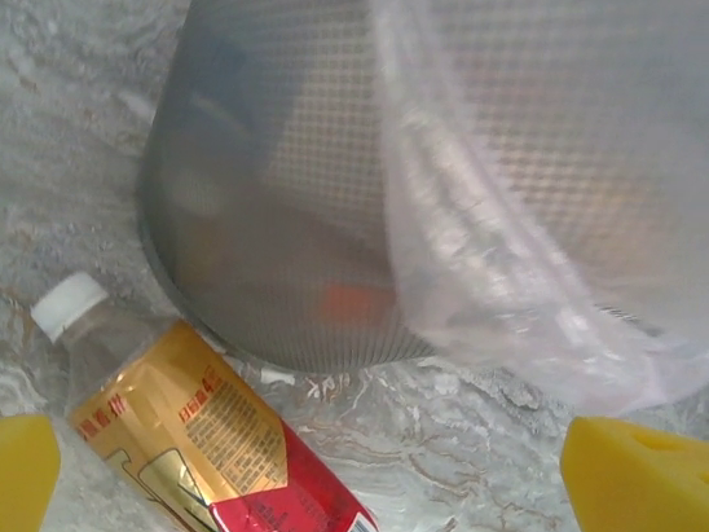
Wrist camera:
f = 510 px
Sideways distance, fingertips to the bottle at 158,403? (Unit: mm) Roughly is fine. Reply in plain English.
Probably 58 mm to the left.

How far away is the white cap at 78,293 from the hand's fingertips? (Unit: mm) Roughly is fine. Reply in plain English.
roughly 155 mm

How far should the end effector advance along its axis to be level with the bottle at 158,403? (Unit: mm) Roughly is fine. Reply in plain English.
Something like 85 mm.

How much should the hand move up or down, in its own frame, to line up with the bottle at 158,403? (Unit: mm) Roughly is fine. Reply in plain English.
The up/down move of the end effector in its own frame that lines it up with the bottle at 158,403 is 67 mm down.

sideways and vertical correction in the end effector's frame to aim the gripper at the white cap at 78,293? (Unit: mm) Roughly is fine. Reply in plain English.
You'd move 97 mm to the left and 35 mm down.

